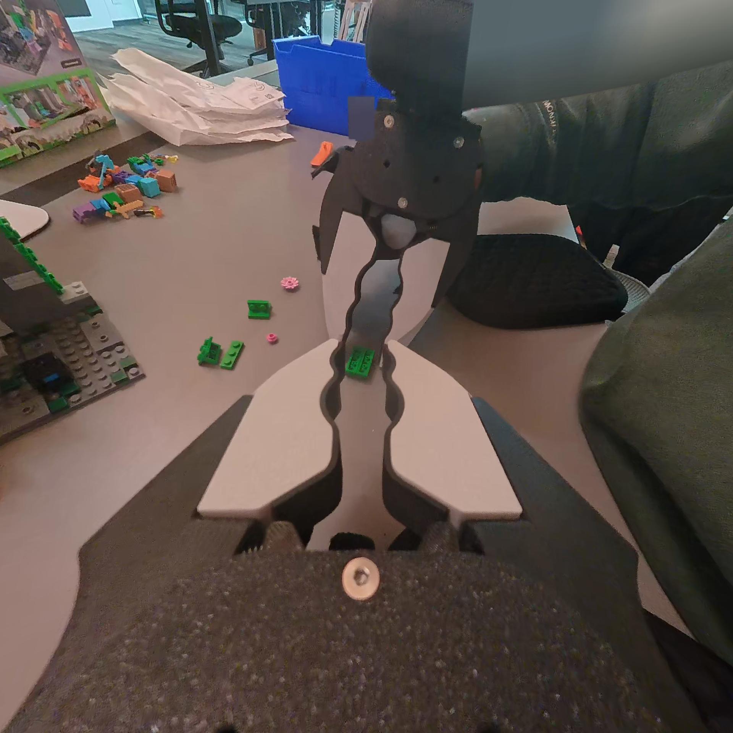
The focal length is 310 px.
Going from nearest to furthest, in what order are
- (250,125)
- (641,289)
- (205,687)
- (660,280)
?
1. (205,687)
2. (641,289)
3. (250,125)
4. (660,280)

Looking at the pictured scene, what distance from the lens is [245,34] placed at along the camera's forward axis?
13.181ft

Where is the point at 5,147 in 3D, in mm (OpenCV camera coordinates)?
(-395, -240, 337)

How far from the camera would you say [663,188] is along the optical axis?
267mm

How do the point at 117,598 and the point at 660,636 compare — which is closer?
the point at 117,598

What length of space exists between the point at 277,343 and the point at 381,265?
0.141 meters

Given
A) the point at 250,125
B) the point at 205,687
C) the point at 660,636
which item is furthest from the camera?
the point at 250,125

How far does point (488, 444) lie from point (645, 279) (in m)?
1.132

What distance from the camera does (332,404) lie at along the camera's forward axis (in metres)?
0.102

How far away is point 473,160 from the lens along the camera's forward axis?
172mm

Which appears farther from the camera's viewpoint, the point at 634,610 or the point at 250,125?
the point at 250,125

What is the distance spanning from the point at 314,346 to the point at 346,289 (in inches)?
2.20

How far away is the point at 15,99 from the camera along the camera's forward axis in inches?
13.51

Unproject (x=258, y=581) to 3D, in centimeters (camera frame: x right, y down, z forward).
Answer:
(-1.7, 3.4, 4.8)

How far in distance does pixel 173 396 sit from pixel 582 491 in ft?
0.865

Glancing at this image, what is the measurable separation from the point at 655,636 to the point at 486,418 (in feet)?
0.477

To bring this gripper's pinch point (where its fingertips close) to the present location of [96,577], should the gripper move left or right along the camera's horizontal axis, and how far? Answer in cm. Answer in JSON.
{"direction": "left", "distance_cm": 4.4}

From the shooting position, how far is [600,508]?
7.25 inches

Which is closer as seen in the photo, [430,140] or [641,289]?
[430,140]

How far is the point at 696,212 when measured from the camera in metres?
0.750

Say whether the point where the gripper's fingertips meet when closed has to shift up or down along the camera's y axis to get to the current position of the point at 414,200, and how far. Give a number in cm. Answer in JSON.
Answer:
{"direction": "up", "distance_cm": 8.8}

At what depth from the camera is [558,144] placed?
25.2 centimetres

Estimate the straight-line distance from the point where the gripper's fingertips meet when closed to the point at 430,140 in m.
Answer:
0.126

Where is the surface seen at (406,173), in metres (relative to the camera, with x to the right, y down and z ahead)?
(0.023, -0.111, 0.177)

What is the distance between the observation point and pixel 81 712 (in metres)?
0.036

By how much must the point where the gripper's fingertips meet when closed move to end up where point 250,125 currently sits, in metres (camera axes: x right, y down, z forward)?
(-0.178, -0.363, 0.332)

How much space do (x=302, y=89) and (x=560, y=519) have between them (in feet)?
2.158
